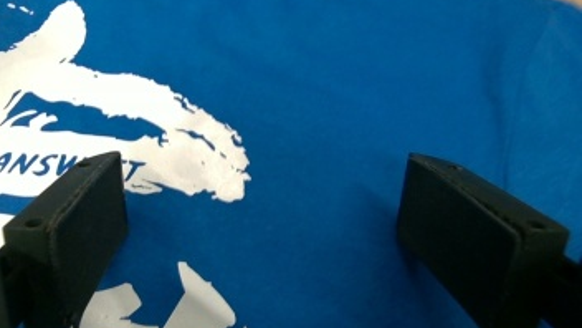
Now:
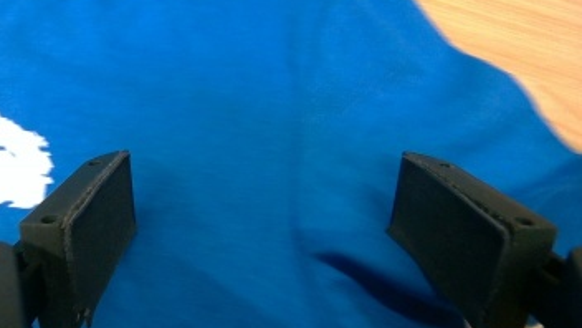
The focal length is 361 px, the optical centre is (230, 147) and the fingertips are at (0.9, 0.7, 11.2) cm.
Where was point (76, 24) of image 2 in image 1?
[259, 22]
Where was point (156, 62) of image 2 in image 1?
[342, 72]
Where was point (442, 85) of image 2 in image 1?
out of view
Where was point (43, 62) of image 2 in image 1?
[228, 54]
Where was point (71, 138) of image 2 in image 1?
[264, 136]
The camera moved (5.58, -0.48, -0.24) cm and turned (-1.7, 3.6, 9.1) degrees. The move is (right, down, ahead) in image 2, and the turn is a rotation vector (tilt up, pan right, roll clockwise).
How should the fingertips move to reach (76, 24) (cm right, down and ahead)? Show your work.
In image 1: (259, 22)
Lens distortion: small
Corrected for the turn = (259, 22) rotated by (1.7, -3.6, -9.1) degrees = (215, 9)
Disparity in x = 215 - 76 = 139 px
Pixels from centre = 215 - 230 = -15 px
Depth = (focal length * move right - pixels from centre * move ahead) / disparity = (361 * 5.58 - (-15) * (-0.24)) / 139 = (2014.38 - 3.6) / 139 = 2010.78 / 139 = 14.5 cm
Right of the camera = (x - centre x) * depth / focal length = (76 - 230) * 14.5 / 361 = -6.2 cm
Down from the camera = (y - centre y) * depth / focal length = (24 - 147) * 14.5 / 361 = -4.9 cm
From the fingertips = (right, down, depth) - fingertips = (-6.2, -4.9, 14.5) - (0.9, 0.7, 11.2) = (-7.1, -5.6, 3.3) cm
Would closing now pinch that exact spot? no
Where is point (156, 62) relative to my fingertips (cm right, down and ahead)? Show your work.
In image 1: (342, 72)
Lens distortion: small
Corrected for the turn = (342, 72) rotated by (1.7, -3.6, -9.1) degrees = (304, 47)
Disparity in x = 304 - 156 = 148 px
Pixels from centre = 304 - 230 = 74 px
Depth = (focal length * move right - pixels from centre * move ahead) / disparity = (361 * 5.58 - 74 * (-0.24)) / 148 = (2014.38 - (-17.76)) / 148 = 2032.14 / 148 = 13.7 cm
Right of the camera = (x - centre x) * depth / focal length = (156 - 230) * 13.7 / 361 = -2.8 cm
Down from the camera = (y - centre y) * depth / focal length = (62 - 147) * 13.7 / 361 = -3.2 cm
From the fingertips = (right, down, depth) - fingertips = (-2.8, -3.2, 13.7) - (0.9, 0.7, 11.2) = (-3.7, -3.9, 2.5) cm
Would closing now pinch that exact spot? no
